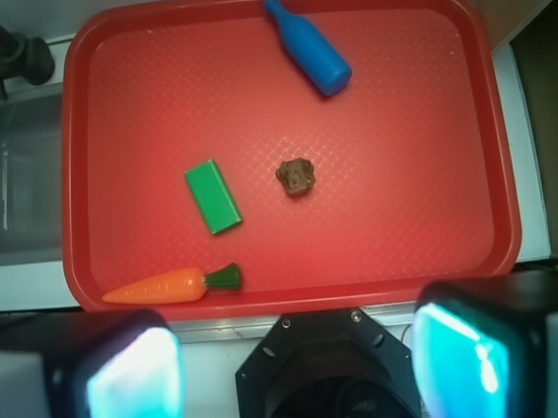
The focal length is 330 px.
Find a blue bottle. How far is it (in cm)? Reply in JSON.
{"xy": [308, 47], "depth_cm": 30.3}
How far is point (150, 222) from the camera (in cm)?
31.2
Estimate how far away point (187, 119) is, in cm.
32.0
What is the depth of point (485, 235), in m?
0.31
